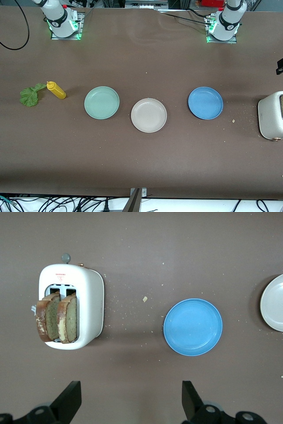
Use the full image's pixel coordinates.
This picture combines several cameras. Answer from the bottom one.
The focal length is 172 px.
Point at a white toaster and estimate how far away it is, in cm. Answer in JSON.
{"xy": [91, 296], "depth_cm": 44.8}
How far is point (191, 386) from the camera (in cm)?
13.8
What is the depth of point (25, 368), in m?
0.634
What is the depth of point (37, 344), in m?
0.618
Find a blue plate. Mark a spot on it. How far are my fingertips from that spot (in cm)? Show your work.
Where the fingertips would meet: pixel (132, 384), depth ≈ 16.4 cm
Blue plate: pixel (192, 327), depth ≈ 59.1 cm
Forward = object depth − fingertip depth = 59.1 − 16.4 = 42.7 cm
Right of the fingertips ≈ 18.3 cm
Down from the fingertips ≈ -3.8 cm
Straight-line distance = √(forward² + right² + down²) = √(42.7² + 18.3² + (-3.8)²) = 46.6 cm
